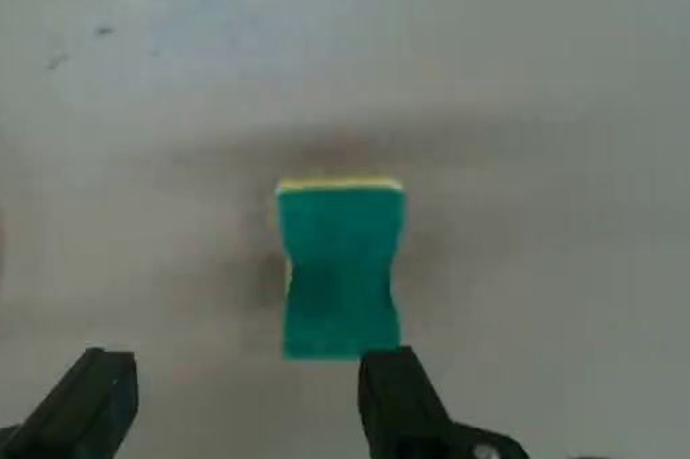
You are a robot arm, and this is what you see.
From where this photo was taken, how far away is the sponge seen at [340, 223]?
The estimated depth of the sponge seen at [340, 223] from the camera is 296 mm.

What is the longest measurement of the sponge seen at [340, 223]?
The longest measurement of the sponge seen at [340, 223] is around 104 mm.

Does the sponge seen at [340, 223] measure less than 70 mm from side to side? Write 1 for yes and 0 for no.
1

